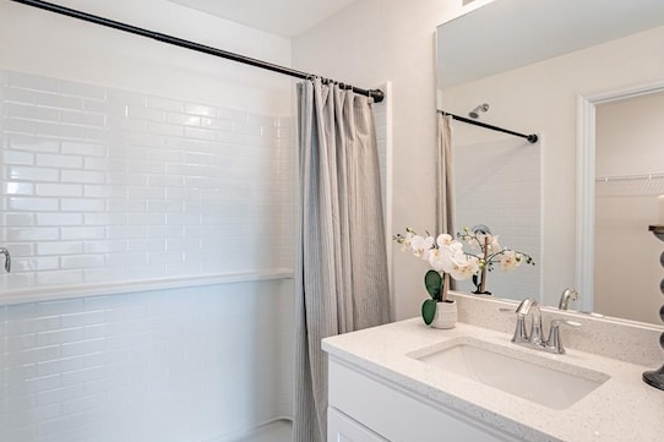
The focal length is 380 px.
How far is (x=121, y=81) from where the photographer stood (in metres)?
1.84

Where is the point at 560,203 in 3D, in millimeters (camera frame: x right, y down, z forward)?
(744, -56, 1239)

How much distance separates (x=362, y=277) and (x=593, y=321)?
85cm

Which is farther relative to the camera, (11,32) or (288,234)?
(288,234)

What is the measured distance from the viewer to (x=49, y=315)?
1662 millimetres

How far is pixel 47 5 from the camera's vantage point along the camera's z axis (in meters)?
1.25

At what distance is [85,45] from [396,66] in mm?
1449

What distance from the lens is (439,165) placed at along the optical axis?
157 cm

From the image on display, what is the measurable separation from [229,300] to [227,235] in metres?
0.38

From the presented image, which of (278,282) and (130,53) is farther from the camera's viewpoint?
(278,282)

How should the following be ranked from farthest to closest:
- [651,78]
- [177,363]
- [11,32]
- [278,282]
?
[278,282]
[177,363]
[11,32]
[651,78]

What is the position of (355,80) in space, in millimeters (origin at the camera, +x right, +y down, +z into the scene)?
(122, -722, 1938)

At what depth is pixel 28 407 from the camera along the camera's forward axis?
5.32 feet

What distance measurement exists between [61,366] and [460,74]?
7.00ft

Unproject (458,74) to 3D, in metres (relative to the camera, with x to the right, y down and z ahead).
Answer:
(0.50, -0.59, 1.51)

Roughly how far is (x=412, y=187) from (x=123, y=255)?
142cm

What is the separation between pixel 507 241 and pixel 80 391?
6.45 ft

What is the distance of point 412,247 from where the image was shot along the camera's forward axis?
1.42m

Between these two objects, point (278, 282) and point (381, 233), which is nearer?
point (381, 233)

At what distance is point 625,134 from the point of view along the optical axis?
1.09m

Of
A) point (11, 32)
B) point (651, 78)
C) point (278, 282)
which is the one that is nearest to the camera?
point (651, 78)

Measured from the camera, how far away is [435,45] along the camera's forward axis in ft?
5.12

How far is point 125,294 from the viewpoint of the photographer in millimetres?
1846
